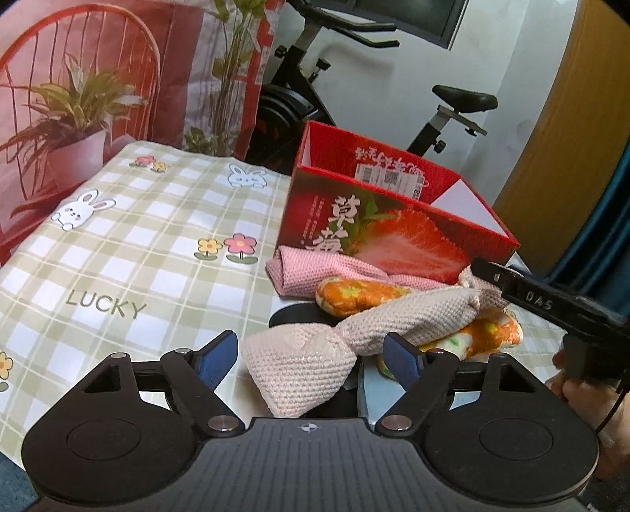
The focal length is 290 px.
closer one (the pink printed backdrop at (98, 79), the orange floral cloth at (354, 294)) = orange floral cloth
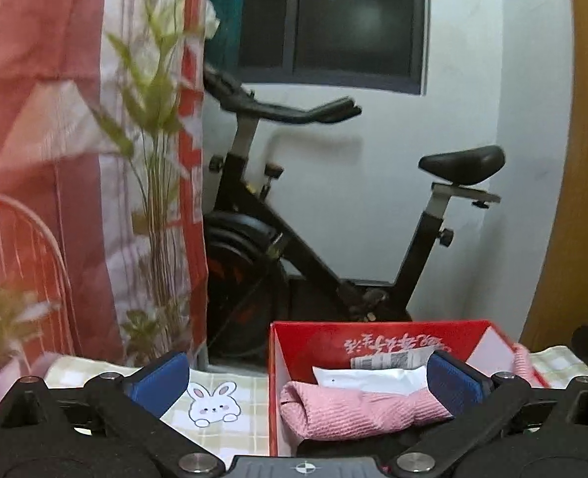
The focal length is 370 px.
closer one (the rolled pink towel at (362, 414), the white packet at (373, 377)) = rolled pink towel
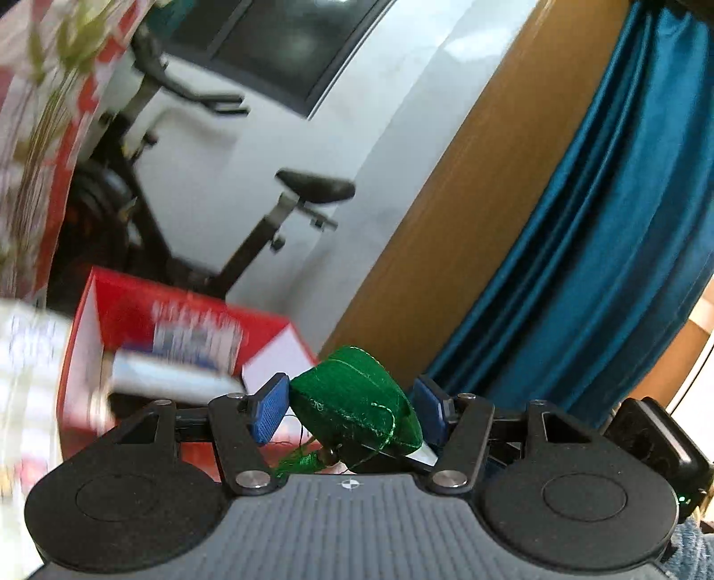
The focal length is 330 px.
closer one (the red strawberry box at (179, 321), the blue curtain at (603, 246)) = red strawberry box
